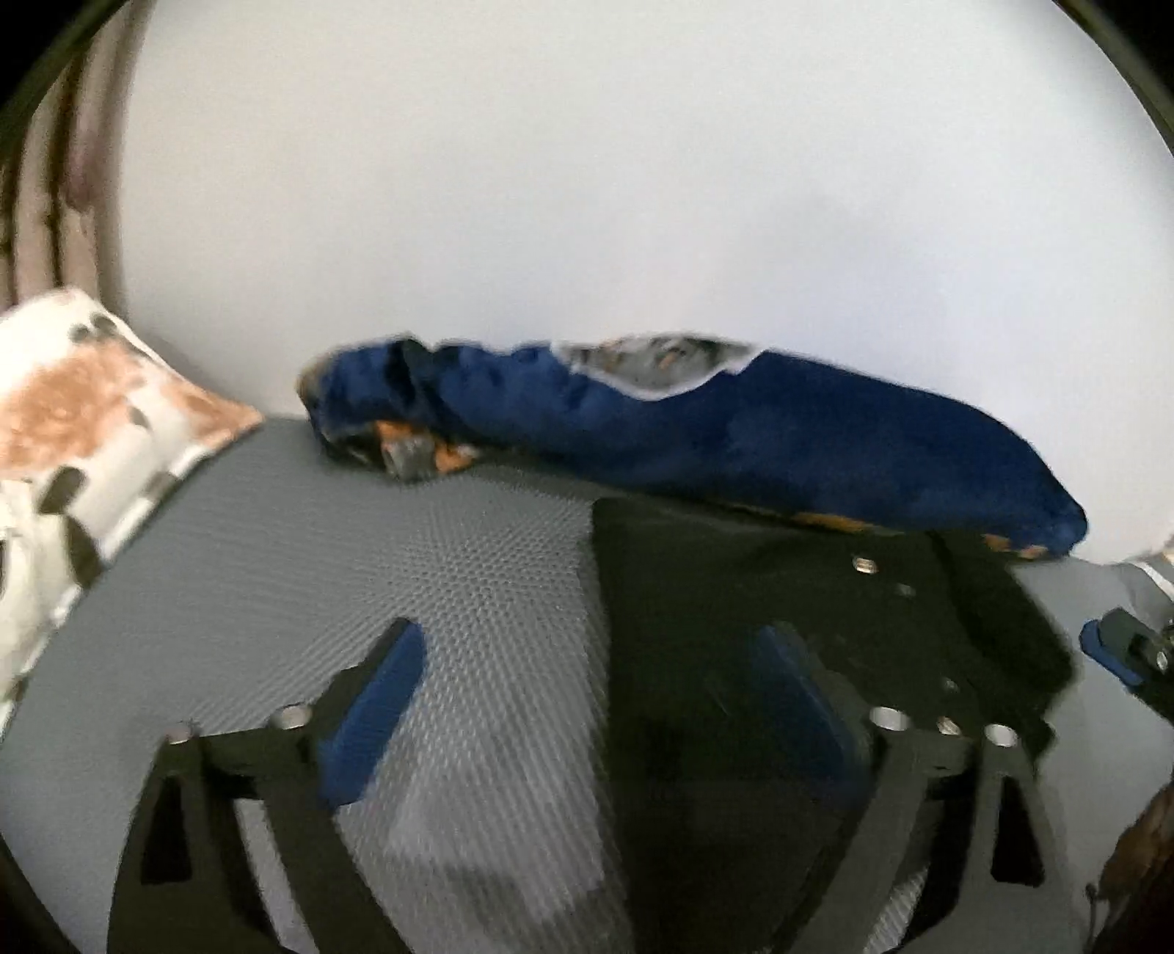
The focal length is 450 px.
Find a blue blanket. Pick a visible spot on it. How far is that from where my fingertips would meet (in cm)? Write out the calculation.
Where the fingertips would meet: at (586, 612), depth ~ 13.1 cm
Blue blanket: at (734, 432), depth ~ 25.4 cm
Forward = object depth - fingertip depth = 25.4 - 13.1 = 12.3 cm
Right of the fingertips ~ 8.7 cm
Down from the fingertips ~ -7.2 cm
Total distance = sqrt(forward**2 + right**2 + down**2) = sqrt(12.3**2 + 8.7**2 + (-7.2)**2) = 16.7 cm
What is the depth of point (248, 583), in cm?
20.6
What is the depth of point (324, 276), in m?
0.322
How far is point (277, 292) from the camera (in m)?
0.331
